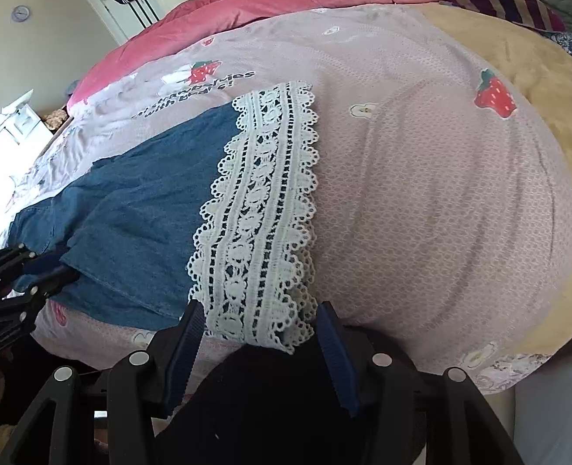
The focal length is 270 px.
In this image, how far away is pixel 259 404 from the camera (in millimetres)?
109

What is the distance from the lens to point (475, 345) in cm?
11.6

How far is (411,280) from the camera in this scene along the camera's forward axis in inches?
5.34

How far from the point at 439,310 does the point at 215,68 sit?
49.1cm

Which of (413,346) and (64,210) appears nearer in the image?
(413,346)

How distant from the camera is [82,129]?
565 millimetres

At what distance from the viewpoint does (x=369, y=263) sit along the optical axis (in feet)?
0.468

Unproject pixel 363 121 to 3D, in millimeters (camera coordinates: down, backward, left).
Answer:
(-90, -197, -64)

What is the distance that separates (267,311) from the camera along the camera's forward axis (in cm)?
12.8

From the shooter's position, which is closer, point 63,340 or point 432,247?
point 432,247

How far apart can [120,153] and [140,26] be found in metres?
3.535

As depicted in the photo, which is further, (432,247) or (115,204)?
(115,204)

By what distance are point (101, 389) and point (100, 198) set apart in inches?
10.14

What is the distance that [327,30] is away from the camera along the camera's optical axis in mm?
365

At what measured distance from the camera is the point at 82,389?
0.054 meters

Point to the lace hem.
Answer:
[262, 215]

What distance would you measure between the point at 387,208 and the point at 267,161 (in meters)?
0.082

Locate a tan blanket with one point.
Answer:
(545, 98)

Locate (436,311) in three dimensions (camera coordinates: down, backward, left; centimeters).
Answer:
(4.3, -12.8, -8.5)
